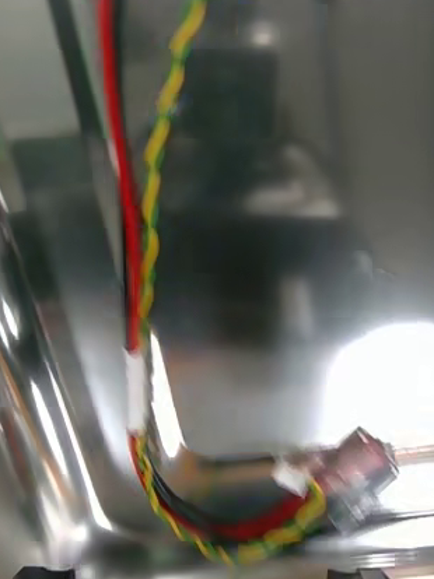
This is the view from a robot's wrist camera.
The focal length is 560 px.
Query: What's the z-distance of the spot at pixel (14,283) from the camera, in mm? Tell me briefly.
Result: 129 mm or so.
Query: Less than 80 mm between the lens and the spot at pixel (207,287)? Answer yes or no.
Result: No
Query: Which one is deeper in the image, the spot at pixel (251,104) or the spot at pixel (359,476)? Answer in a sentence.
Result: The spot at pixel (359,476), it's more distant.
Query: Next, the distance between the spot at pixel (310,211) and the spot at pixel (359,476). (in mm) Answer in a sentence.
Result: The distance is about 73 mm.
Query: Judging from the image, how far is the spot at pixel (371,147) from the spot at pixel (251,104), in mm? Answer in a sentence.
Result: The distance is about 26 mm.
